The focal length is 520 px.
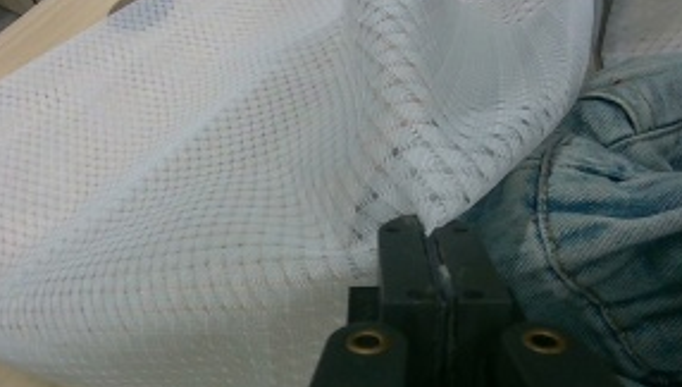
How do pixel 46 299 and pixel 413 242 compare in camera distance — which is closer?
pixel 413 242

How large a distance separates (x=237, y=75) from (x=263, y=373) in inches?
8.09

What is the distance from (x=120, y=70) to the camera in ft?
1.167

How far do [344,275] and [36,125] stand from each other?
265 mm

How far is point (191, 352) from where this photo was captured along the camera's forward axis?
194 millimetres

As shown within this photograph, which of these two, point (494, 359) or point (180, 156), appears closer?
point (494, 359)

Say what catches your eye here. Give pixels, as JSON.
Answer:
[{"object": "white mesh bag", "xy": [211, 163]}]

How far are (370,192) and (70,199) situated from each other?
214mm

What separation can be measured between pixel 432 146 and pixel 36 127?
0.294 meters

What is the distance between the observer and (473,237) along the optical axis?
104mm

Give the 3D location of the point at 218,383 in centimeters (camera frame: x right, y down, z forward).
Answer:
(-4.7, 7.3, 19.8)

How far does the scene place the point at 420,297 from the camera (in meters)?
0.080

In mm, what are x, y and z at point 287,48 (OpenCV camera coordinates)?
(-33, -90, 335)

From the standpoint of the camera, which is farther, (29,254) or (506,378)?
(29,254)

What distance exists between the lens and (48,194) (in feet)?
0.990

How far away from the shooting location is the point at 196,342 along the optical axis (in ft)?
0.627

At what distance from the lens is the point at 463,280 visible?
8.4 centimetres

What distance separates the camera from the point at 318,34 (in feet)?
1.090
